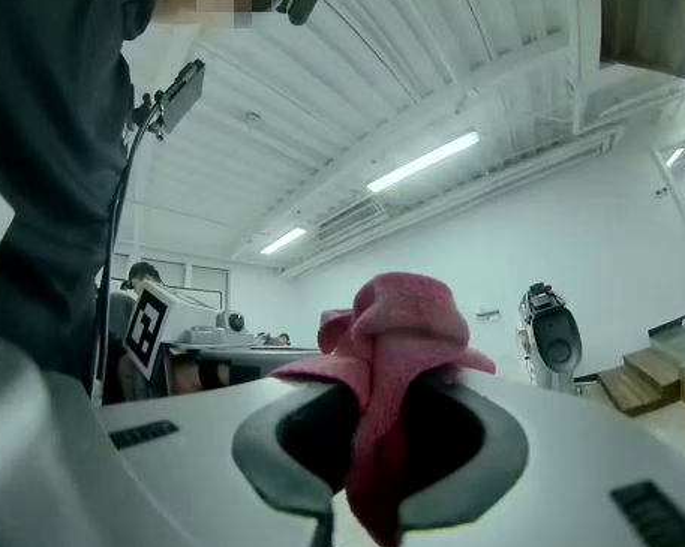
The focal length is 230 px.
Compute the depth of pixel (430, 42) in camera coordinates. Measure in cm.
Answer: ~102.1 centimeters
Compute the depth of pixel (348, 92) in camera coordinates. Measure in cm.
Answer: ~148.5 centimeters
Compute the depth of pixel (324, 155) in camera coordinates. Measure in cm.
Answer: ~220.9 centimeters
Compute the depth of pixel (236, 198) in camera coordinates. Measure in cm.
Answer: ~285.5 centimeters
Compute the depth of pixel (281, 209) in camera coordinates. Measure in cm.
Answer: ~300.5 centimeters
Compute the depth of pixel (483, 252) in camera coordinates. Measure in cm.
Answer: ~252.6 centimeters
